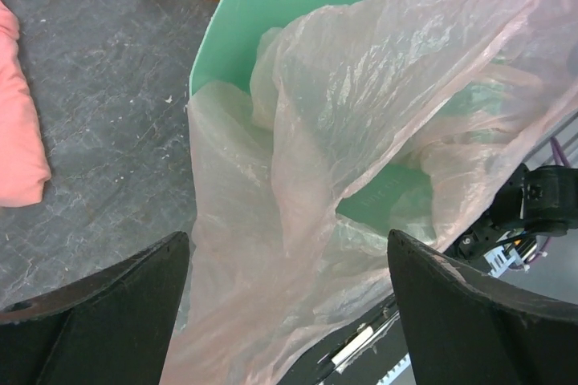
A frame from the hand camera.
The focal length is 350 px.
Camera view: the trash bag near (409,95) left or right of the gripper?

Right

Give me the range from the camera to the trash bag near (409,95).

About 17.2 centimetres

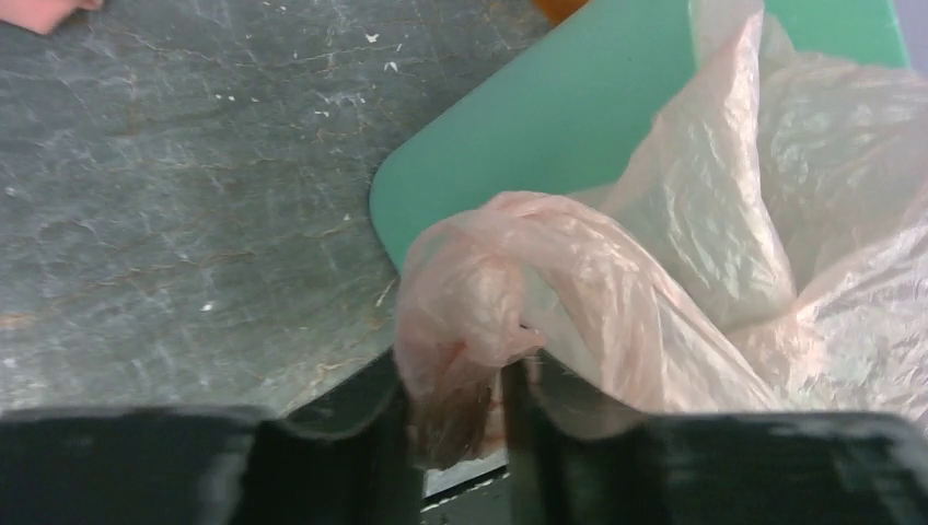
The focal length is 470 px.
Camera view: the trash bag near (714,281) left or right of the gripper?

Right

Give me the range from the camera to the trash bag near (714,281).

About 16.3 centimetres

